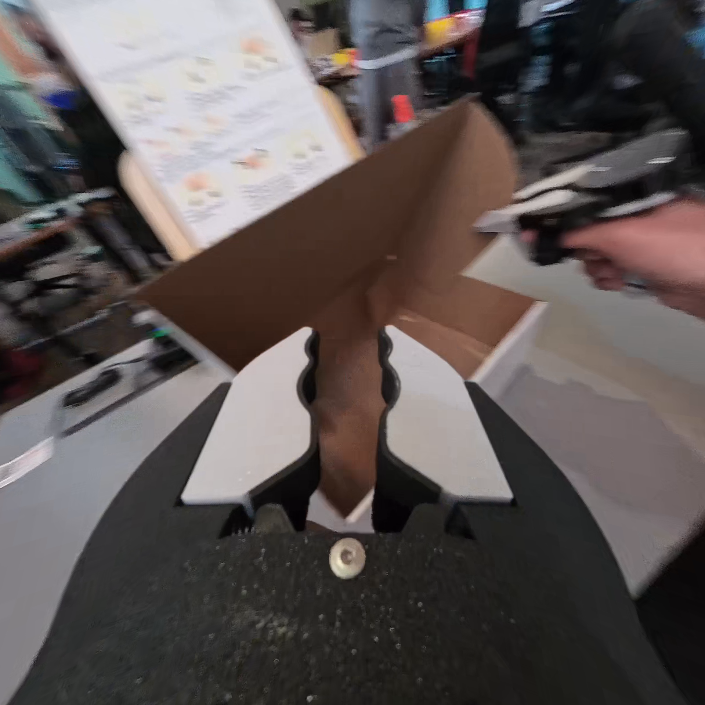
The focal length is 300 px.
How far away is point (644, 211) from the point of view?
21.2 centimetres

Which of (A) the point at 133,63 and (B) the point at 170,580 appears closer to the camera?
(B) the point at 170,580

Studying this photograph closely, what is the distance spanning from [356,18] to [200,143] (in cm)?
218.4

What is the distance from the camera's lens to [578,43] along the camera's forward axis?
144.8cm

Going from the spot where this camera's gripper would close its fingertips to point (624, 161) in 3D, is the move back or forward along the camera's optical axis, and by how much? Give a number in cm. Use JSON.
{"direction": "forward", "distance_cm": 7.0}

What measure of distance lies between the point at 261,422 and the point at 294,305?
258 millimetres

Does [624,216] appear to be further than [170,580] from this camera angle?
Yes

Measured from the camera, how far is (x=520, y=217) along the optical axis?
0.259 metres

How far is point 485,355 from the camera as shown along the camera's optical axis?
42.4cm

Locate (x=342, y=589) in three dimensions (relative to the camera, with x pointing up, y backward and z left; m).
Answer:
(-0.036, -0.045, 0.002)

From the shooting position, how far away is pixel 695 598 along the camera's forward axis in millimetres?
229

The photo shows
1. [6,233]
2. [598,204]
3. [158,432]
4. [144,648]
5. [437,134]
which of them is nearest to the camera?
[144,648]

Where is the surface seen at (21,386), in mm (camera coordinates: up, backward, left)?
(-220, -1913, 2139)

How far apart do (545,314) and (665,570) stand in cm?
31.4

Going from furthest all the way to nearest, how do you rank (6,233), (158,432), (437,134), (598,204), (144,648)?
(6,233) > (158,432) > (437,134) > (598,204) > (144,648)

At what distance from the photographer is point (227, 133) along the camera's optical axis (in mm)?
430

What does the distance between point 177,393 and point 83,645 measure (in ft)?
1.813

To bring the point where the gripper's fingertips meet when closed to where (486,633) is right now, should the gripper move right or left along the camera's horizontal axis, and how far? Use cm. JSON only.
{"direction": "right", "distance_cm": 2.0}

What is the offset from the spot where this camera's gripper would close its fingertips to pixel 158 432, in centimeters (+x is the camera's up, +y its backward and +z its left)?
(-13.8, -33.1, 30.9)

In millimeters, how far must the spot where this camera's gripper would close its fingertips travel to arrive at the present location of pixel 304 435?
75

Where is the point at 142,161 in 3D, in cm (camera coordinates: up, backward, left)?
(26.0, -40.2, 28.6)

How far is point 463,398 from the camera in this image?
87 mm

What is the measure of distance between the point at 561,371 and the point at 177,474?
1.443ft

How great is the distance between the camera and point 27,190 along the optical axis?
11.722ft

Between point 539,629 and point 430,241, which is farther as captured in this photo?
point 430,241

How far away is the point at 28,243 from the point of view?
162.7cm

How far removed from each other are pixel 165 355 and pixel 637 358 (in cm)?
74.2
